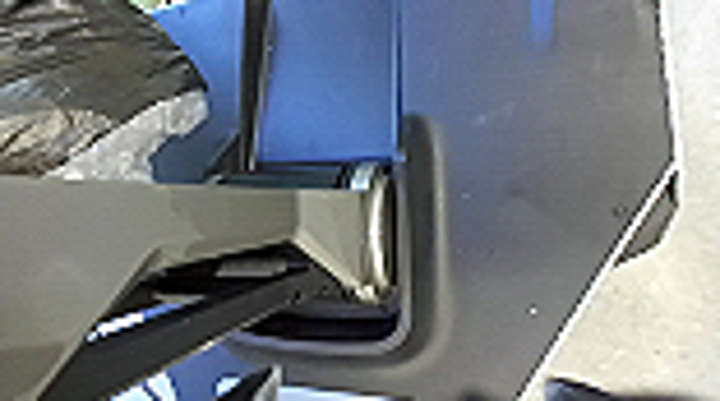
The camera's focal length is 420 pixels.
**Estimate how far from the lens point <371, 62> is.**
44.0 cm

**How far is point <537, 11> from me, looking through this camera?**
37.4 cm

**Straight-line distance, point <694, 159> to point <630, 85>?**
31.5 cm

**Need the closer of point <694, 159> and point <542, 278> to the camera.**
point <542, 278>

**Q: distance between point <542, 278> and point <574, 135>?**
12.6 cm

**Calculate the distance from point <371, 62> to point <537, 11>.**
16.3 cm

